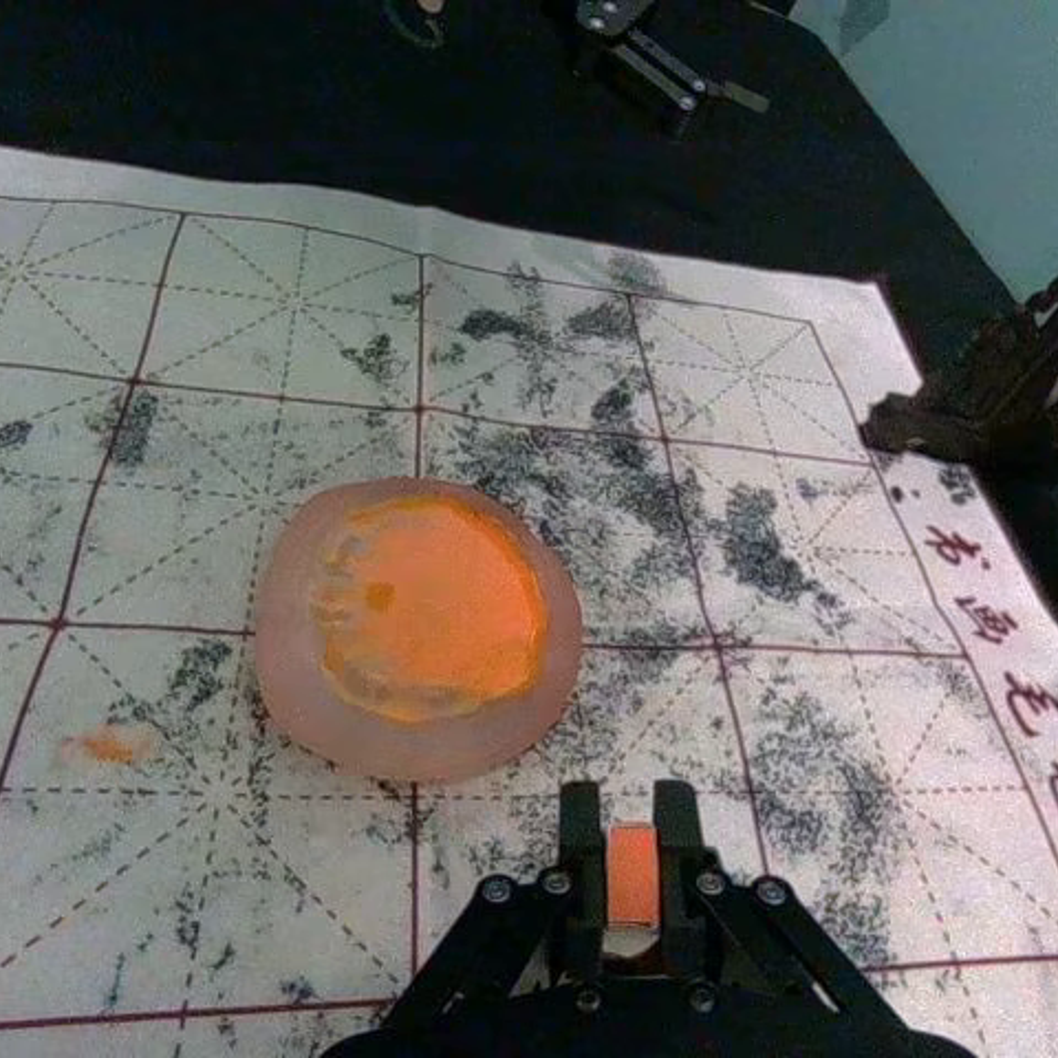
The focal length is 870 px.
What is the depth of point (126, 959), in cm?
19.3
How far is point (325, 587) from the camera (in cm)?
25.4
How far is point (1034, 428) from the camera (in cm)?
38.2
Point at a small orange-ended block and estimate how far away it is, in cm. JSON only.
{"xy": [631, 849], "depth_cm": 15.3}
